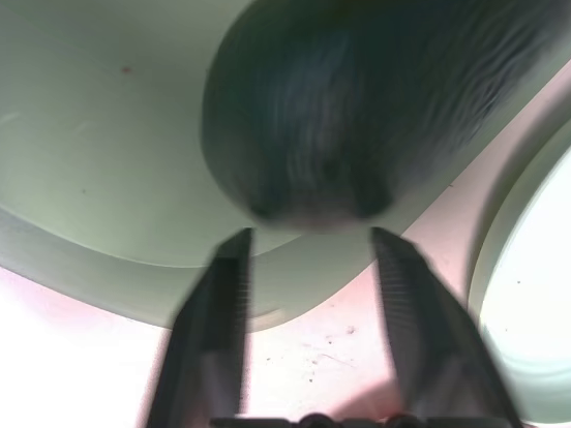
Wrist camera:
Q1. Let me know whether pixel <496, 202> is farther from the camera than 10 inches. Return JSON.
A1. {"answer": false}

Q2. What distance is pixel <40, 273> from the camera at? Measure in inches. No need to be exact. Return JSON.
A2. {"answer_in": 5}

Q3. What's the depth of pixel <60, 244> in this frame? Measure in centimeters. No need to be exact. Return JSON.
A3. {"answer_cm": 12}

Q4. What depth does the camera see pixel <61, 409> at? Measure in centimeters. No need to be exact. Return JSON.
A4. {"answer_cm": 15}

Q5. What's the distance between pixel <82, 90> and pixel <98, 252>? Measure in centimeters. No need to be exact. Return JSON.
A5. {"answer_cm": 5}

